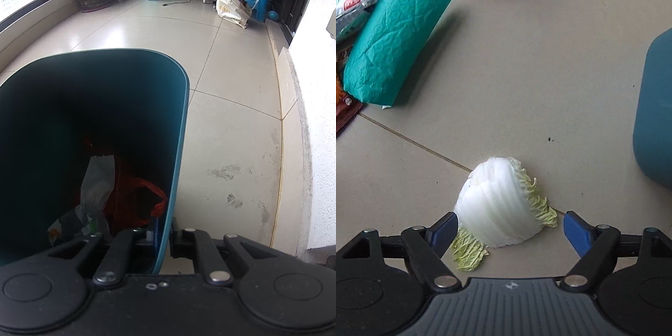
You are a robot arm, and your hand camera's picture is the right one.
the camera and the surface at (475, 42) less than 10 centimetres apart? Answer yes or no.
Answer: No
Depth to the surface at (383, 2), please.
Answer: 12.5 centimetres
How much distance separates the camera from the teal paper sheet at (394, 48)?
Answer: 13.4 centimetres
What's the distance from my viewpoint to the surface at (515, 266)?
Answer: 21.1 centimetres
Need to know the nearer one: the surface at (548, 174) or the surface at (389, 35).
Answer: The surface at (389, 35)
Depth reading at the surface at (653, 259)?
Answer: 6.1 centimetres
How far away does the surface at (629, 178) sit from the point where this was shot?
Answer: 21.6 centimetres
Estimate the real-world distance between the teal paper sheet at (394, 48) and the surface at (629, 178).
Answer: 25.6 centimetres
